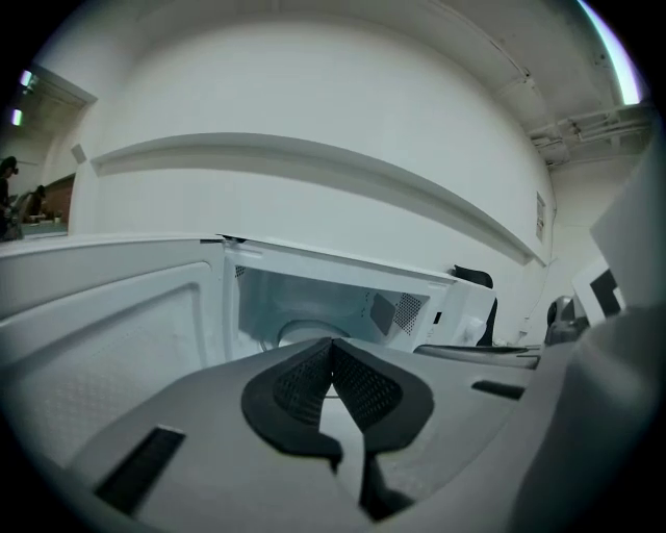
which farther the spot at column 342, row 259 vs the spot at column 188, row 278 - The spot at column 342, row 259
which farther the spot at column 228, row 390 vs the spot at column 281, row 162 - The spot at column 281, row 162
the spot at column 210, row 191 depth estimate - 725 mm
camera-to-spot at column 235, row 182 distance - 741 mm
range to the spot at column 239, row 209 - 769 mm
